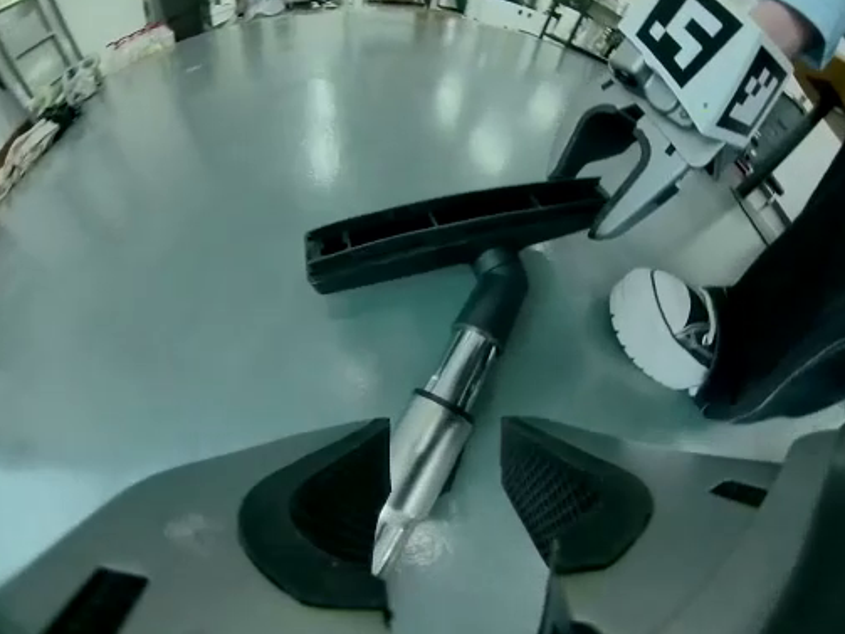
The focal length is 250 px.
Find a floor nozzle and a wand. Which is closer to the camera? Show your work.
Floor nozzle: pixel (442, 229), depth ≈ 16.2 cm
Wand: pixel (439, 424), depth ≈ 12.6 cm
Depths: 12.6 < 16.2
Closer to the camera: wand
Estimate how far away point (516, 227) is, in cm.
17.5
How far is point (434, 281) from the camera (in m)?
0.200
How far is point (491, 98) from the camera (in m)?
0.427
